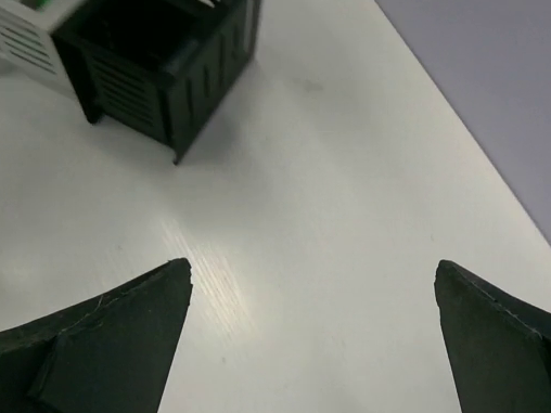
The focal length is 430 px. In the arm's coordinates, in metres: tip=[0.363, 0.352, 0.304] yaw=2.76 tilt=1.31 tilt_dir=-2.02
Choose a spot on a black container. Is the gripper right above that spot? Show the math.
Black container: pixel (157, 46)
Going straight down, the gripper lands at: (251, 358)
Error right in the picture ≈ -0.124 m
Error up in the picture ≈ 0.294 m
Picture right, in the arm's axes = (cos(yaw), sin(yaw)) = (cos(2.76), sin(2.76)) = (-0.928, 0.372)
Picture up, in the arm's axes = (-sin(yaw), cos(yaw)) = (-0.372, -0.928)
Move = error right * picture right + error up * picture up = -0.124 * (-0.928, 0.372) + 0.294 * (-0.372, -0.928) = (0.006, -0.319) m
Goal = tip + move = (0.363, 0.352) + (0.006, -0.319) = (0.369, 0.033) m
Distance to move = sqrt(0.006^2 + (-0.319)^2) = 0.319 m
Lined up (within 0.02 m)? 0.319 >= 0.02, so no
